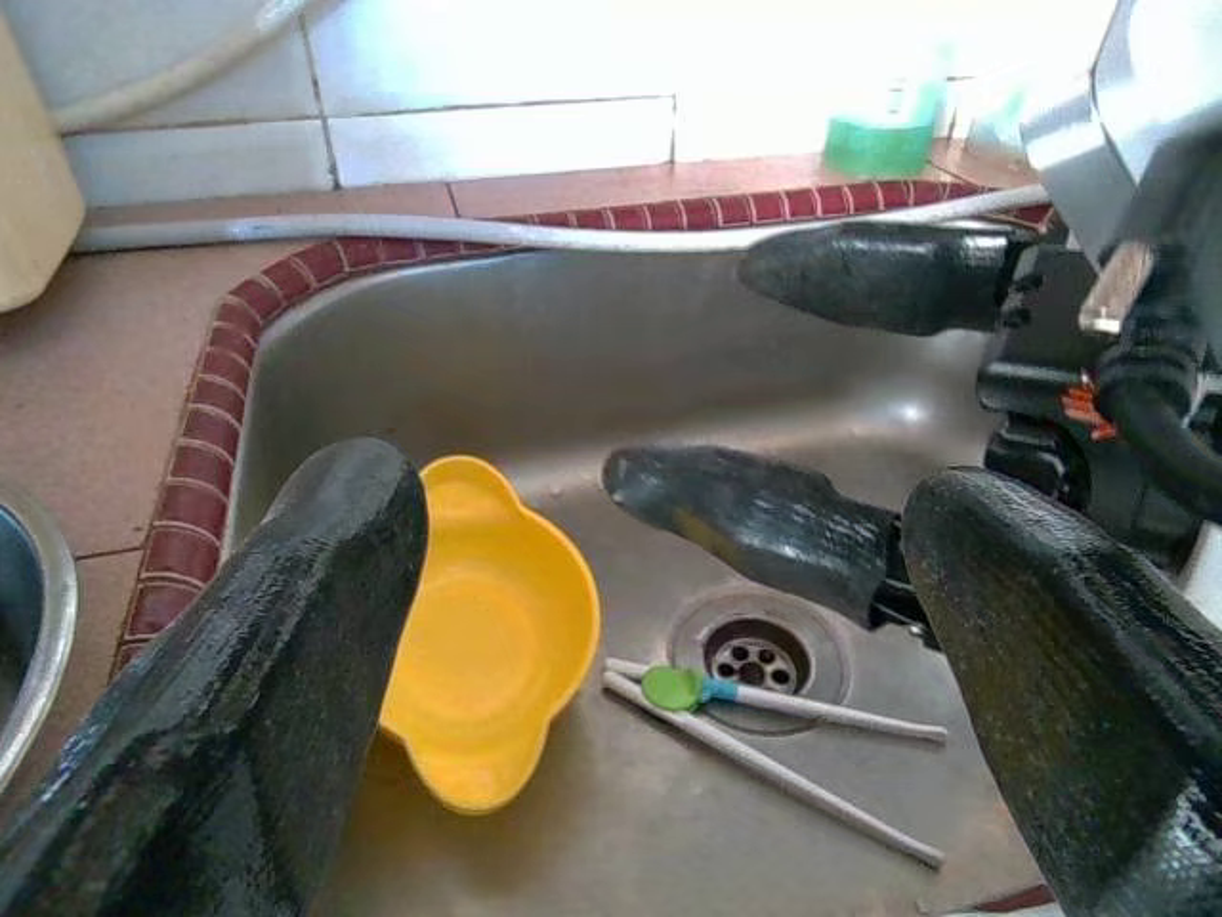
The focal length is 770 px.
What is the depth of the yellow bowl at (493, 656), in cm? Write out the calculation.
Actual size ≈ 13.0 cm
Endpoints: (467, 815), (520, 496)
Size in the image = √((520 - 467)² + (815 - 496)²) = 323 px
Depth = focal length · actual size / size in the image = 770 · 13.0 / 323 = 31.0 cm
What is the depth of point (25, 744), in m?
0.123
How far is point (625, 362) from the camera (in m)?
0.423
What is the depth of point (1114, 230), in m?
0.118
